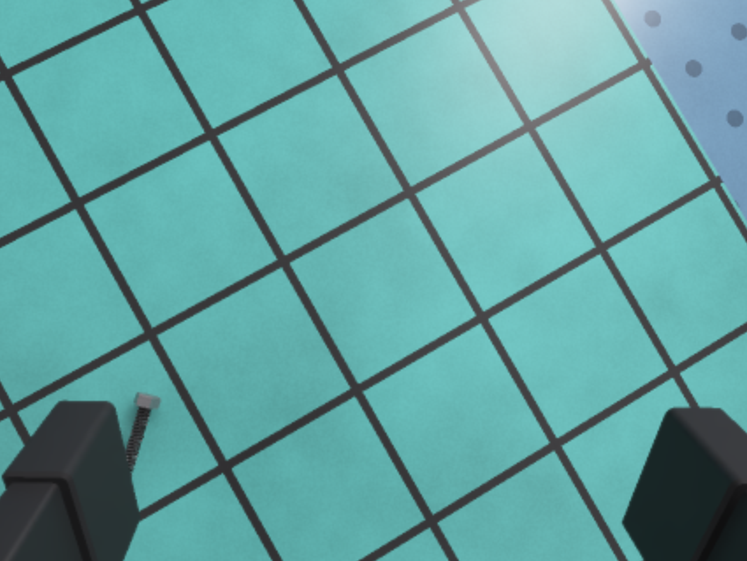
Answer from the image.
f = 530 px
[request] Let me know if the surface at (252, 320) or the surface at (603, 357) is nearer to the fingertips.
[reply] the surface at (252, 320)
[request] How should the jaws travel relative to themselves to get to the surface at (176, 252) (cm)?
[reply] 5.5 centimetres left / 0.8 centimetres up / 8.1 centimetres forward
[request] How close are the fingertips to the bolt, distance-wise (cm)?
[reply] roughly 8.6 centimetres
